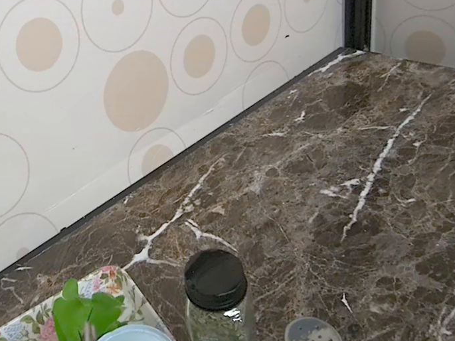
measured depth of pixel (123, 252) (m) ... 0.499
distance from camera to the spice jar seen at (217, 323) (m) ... 0.330
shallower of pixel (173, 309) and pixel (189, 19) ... pixel (173, 309)
